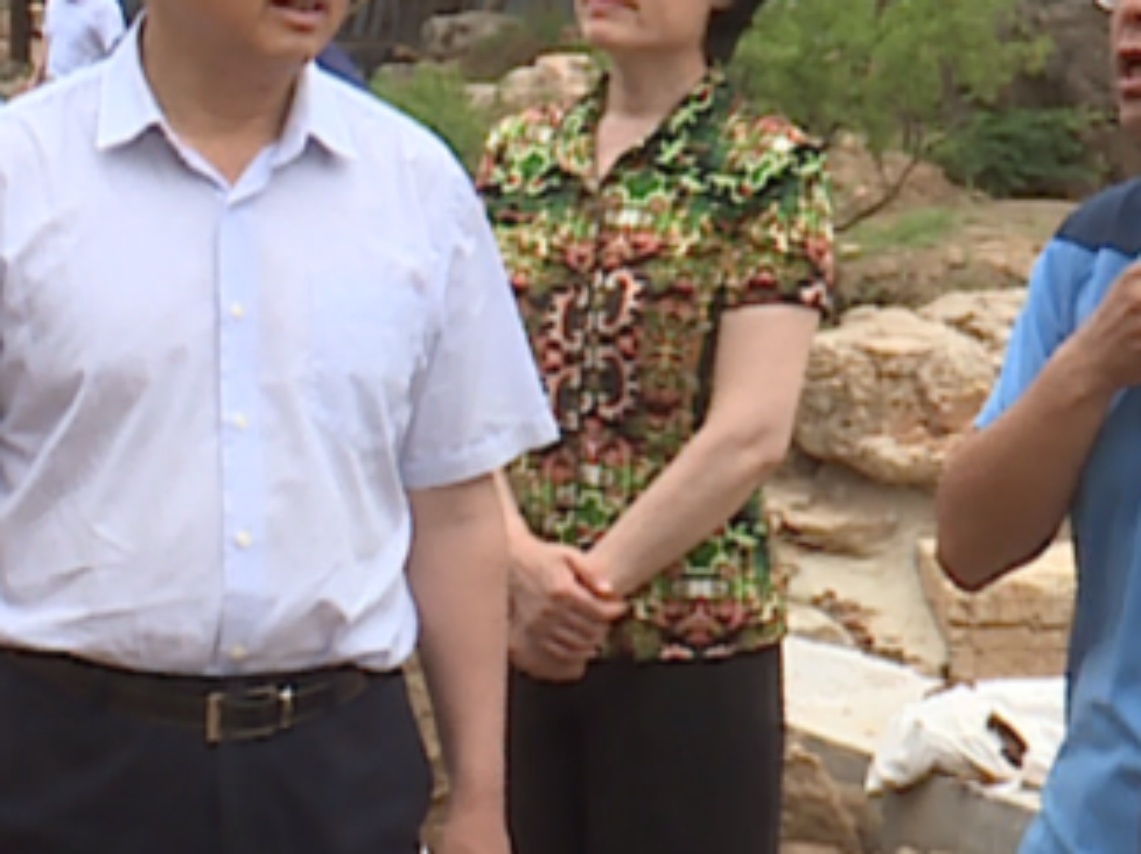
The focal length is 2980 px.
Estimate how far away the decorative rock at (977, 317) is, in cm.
1027.3
